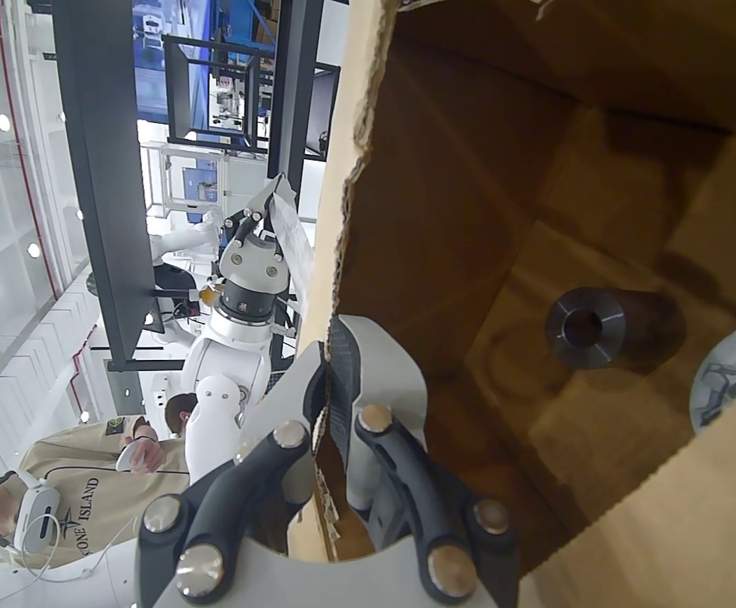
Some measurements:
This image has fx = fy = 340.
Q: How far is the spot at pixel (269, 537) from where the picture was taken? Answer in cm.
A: About 6.9 centimetres.
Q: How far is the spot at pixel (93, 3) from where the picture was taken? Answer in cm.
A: About 45.5 centimetres.
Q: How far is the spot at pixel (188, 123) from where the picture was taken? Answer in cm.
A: About 137.8 centimetres.
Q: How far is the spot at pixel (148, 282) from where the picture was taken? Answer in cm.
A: About 82.5 centimetres.
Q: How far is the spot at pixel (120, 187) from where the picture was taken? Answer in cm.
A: About 62.9 centimetres.
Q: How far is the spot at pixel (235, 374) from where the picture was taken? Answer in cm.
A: About 38.9 centimetres.
